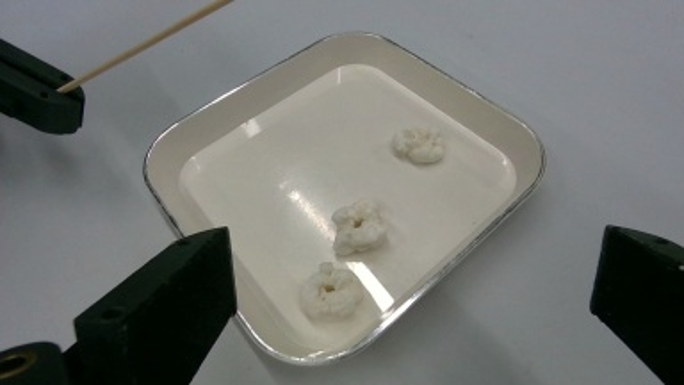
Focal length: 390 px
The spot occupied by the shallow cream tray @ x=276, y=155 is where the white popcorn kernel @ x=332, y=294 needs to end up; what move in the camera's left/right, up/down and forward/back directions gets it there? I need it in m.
left 0.04 m, then up 0.06 m, then forward 0.06 m
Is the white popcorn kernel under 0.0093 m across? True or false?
false
